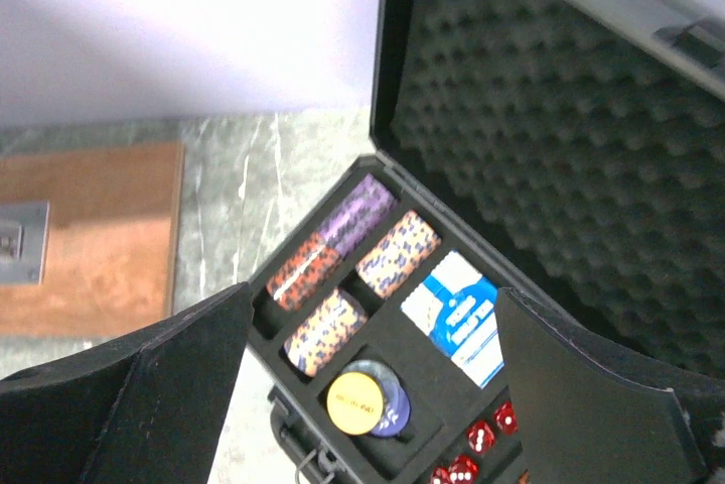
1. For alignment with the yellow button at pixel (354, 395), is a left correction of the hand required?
Yes.
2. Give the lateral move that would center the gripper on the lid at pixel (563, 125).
10.7 cm to the right.
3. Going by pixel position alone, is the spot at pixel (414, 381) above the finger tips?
No.
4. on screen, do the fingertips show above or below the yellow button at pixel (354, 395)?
Above.
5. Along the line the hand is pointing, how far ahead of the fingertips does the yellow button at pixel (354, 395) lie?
Around 5.3 cm.
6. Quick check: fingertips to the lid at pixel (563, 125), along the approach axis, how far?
Around 13.3 cm.
